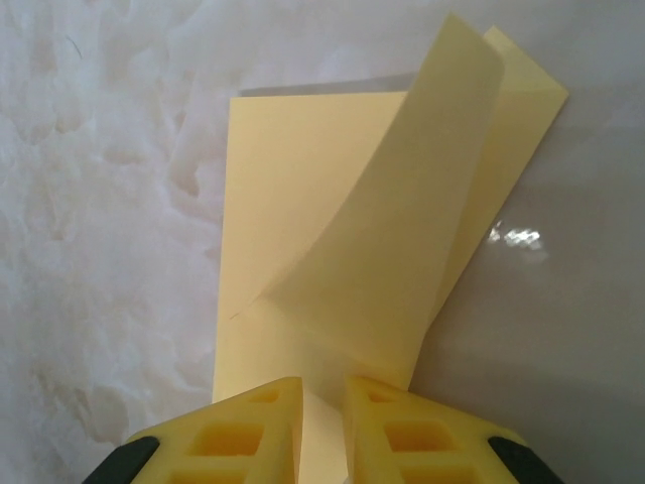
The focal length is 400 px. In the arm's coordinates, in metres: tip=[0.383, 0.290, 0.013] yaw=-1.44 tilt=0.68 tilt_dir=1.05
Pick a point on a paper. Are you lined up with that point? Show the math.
Paper: pixel (292, 193)
Going straight down, the gripper lands at: (328, 393)
Gap right in the image ≈ -0.009 m
Gap up in the image ≈ 0.049 m
Image right, in the arm's axes = (cos(yaw), sin(yaw)) = (cos(-1.44), sin(-1.44)) = (0.130, -0.991)
Image up, in the arm's axes = (-sin(yaw), cos(yaw)) = (0.991, 0.130)
Move = gap right * image right + gap up * image up = -0.009 * (0.130, -0.991) + 0.049 * (0.991, 0.130) = (0.047, 0.015) m
Goal = tip + move = (0.383, 0.290) + (0.047, 0.015) = (0.430, 0.305) m
Length of the move = sqrt(0.047^2 + 0.015^2) = 0.049 m
Lined up (within 0.02 m)? 0.049 >= 0.02, so no
